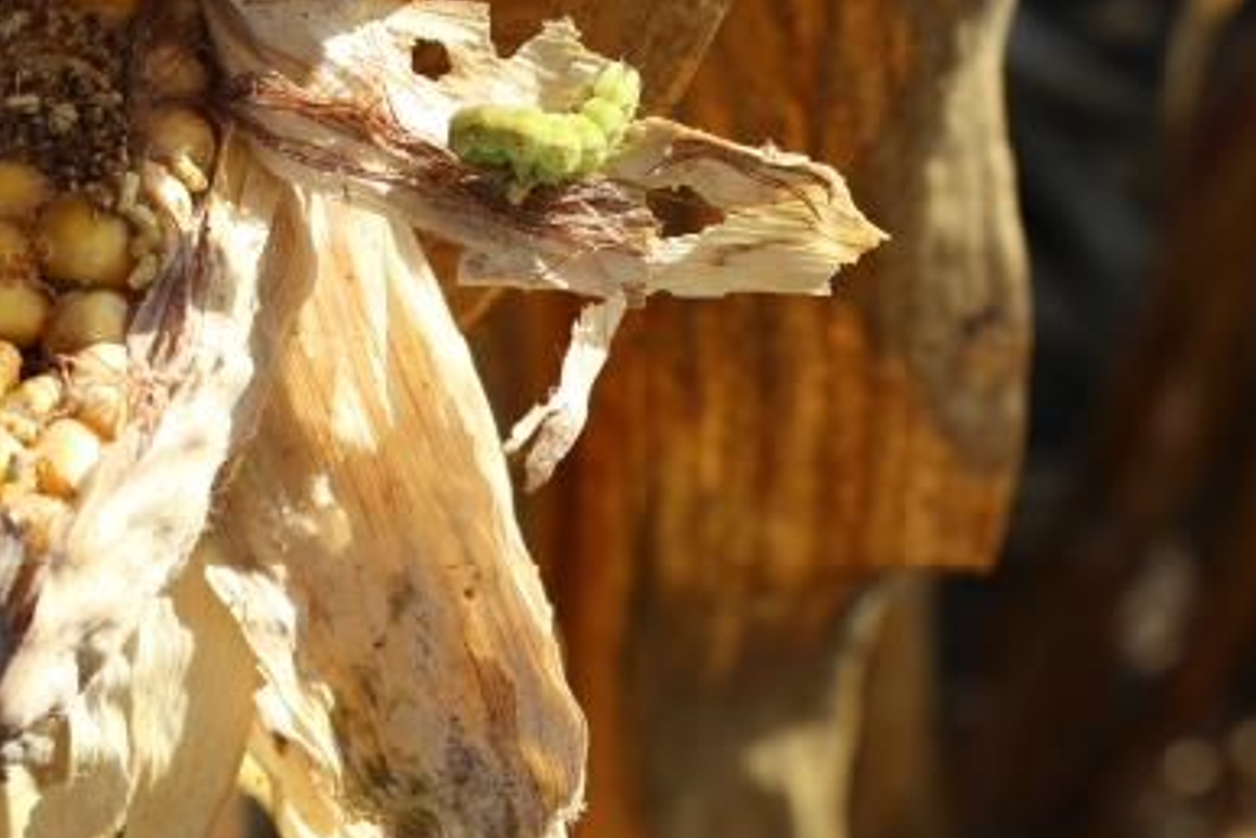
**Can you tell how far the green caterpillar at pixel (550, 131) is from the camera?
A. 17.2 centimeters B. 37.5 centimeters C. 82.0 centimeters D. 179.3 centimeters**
B

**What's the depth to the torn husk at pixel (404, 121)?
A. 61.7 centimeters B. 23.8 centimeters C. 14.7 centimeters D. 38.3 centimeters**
D

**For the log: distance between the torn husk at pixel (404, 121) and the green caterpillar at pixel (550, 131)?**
1.6 centimeters

